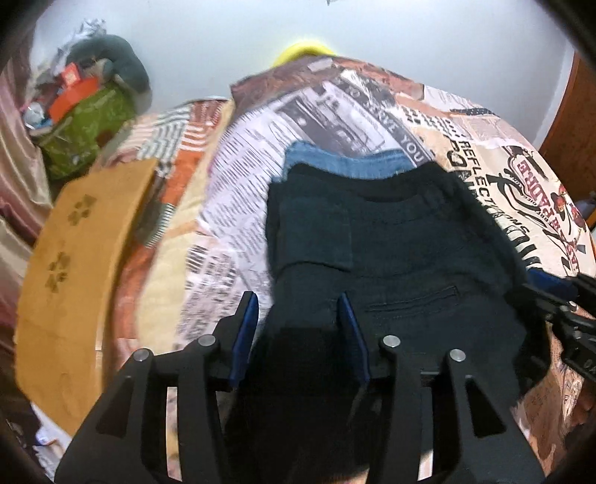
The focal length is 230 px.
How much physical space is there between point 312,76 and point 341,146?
16.2 cm

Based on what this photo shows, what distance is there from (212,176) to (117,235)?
176mm

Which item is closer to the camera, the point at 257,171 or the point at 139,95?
the point at 257,171

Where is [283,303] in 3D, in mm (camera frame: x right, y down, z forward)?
(-10, 37, 130)

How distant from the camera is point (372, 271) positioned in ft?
0.487

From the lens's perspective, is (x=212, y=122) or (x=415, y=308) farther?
(x=212, y=122)

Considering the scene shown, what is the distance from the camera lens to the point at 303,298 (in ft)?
0.431

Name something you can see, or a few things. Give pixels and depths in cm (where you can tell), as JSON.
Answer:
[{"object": "folded black pants", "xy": [395, 257], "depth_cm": 15.2}, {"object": "wooden lap board", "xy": [75, 261]}, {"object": "printed bedspread", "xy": [238, 209], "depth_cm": 24.2}]

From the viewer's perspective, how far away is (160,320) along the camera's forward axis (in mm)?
164

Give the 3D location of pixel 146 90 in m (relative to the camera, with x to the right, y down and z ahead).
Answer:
(-0.852, -0.833, 0.849)

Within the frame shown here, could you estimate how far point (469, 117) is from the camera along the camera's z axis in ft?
1.042

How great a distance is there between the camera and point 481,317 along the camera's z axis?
114mm

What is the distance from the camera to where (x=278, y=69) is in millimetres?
341

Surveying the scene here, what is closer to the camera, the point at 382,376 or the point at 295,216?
the point at 382,376

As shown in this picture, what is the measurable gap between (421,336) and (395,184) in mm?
131

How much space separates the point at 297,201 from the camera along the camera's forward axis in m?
0.181

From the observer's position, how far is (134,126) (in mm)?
499

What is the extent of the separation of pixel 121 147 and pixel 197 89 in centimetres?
74.5
